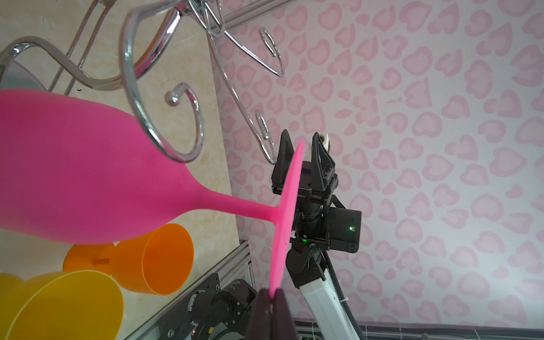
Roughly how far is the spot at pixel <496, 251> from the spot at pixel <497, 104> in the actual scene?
14.3 inches
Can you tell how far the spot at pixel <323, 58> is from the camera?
28.0 inches
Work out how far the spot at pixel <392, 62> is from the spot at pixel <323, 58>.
7.9 inches
